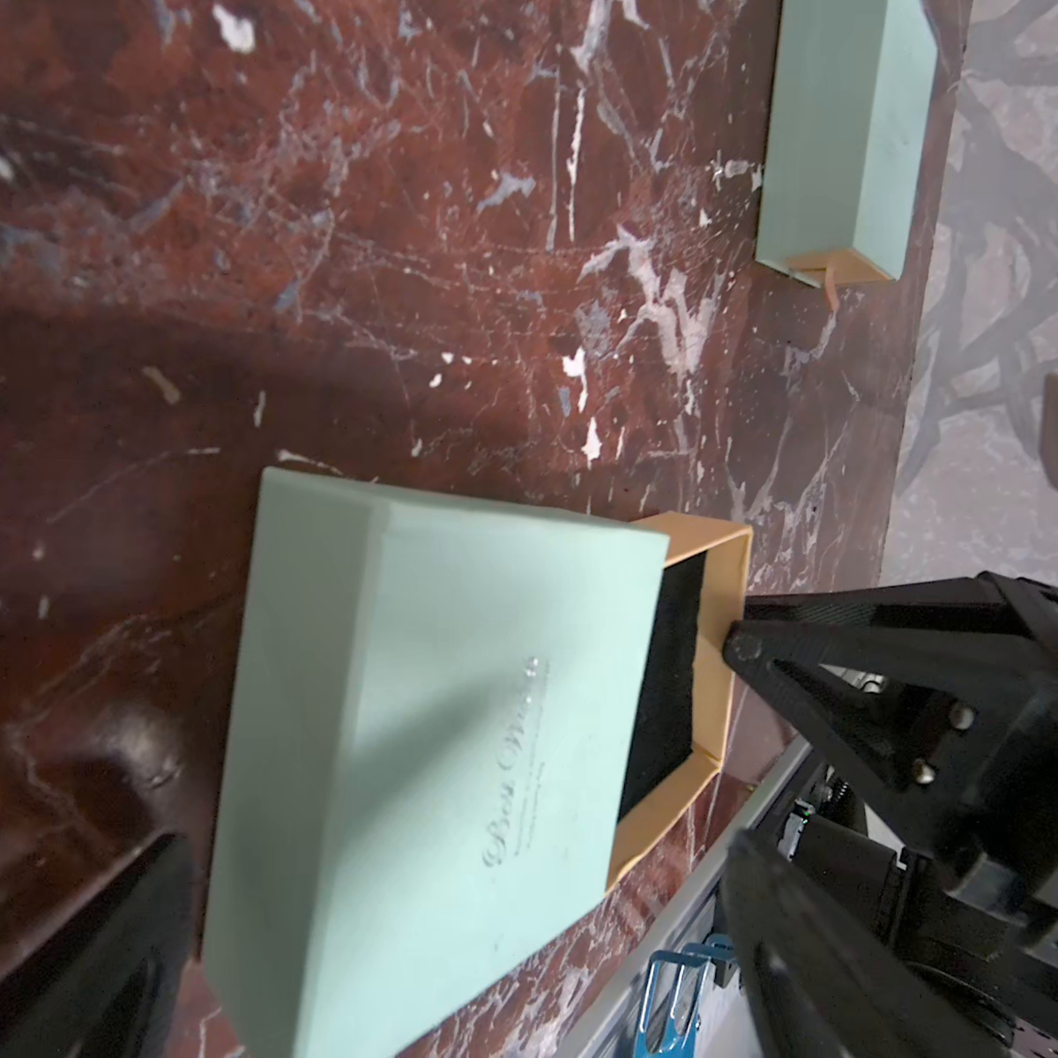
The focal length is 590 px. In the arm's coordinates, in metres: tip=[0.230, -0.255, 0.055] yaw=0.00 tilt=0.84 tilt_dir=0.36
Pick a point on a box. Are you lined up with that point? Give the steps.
Box: at (434, 699)
Going straight down, the gripper lands at: (430, 843)
Offset right in the image ≈ 0.000 m
Offset up in the image ≈ 0.025 m
Image right, in the arm's axes = (cos(yaw), sin(yaw)) = (cos(0.00), sin(0.00)) = (1.000, 0.000)
Image up, in the arm's axes = (-sin(yaw), cos(yaw)) = (0.000, 1.000)
Move = offset right · image right + offset up · image up = 0.000 · (1.000, 0.000) + 0.025 · (0.000, 1.000) = (0.000, 0.025) m
Goal = tip + move = (0.230, -0.255) + (0.000, 0.025) = (0.230, -0.230) m
Distance to move = √(0.000² + 0.025²) = 0.025 m
Lined up (within 0.02 m)? 0.025 ≥ 0.02, so no
